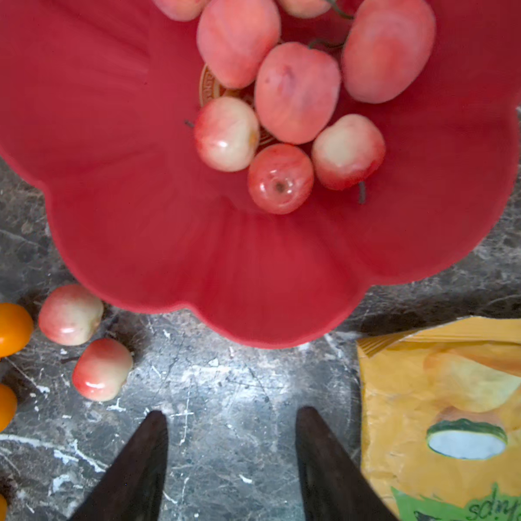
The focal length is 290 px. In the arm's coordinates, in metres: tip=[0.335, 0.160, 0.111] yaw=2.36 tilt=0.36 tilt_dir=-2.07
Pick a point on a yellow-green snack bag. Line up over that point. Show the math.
Yellow-green snack bag: pixel (492, 406)
Spot straight below the gripper: (249, 321)
Error right in the picture ≈ 0.138 m
Error up in the picture ≈ -0.034 m
Picture right, in the arm's axes = (cos(yaw), sin(yaw)) = (cos(2.36), sin(2.36)) = (-0.710, 0.704)
Picture up, in the arm's axes = (-sin(yaw), cos(yaw)) = (-0.704, -0.710)
Move = error right × picture right + error up × picture up = 0.138 × (-0.710, 0.704) + (-0.034) × (-0.704, -0.710) = (-0.074, 0.121) m
Target = tip + move = (0.335, 0.160) + (-0.074, 0.121) = (0.261, 0.281) m
Length of the move = √((-0.074)² + 0.121²) = 0.142 m
Lined up to begin with (within 0.02 m)? 0.142 ≥ 0.02, so no
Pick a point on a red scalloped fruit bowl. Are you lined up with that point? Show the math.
Red scalloped fruit bowl: pixel (132, 189)
Spot straight below the gripper: (249, 321)
Error right in the picture ≈ -0.068 m
Error up in the picture ≈ 0.078 m
Picture right, in the arm's axes = (cos(yaw), sin(yaw)) = (cos(2.36), sin(2.36)) = (-0.710, 0.704)
Picture up, in the arm's axes = (-sin(yaw), cos(yaw)) = (-0.704, -0.710)
Move = error right × picture right + error up × picture up = -0.068 × (-0.710, 0.704) + 0.078 × (-0.704, -0.710) = (-0.007, -0.103) m
Target = tip + move = (0.335, 0.160) + (-0.007, -0.103) = (0.328, 0.057) m
Length of the move = √((-0.007)² + (-0.103)²) = 0.103 m
Lined up (within 0.02 m)? 0.103 ≥ 0.02, so no
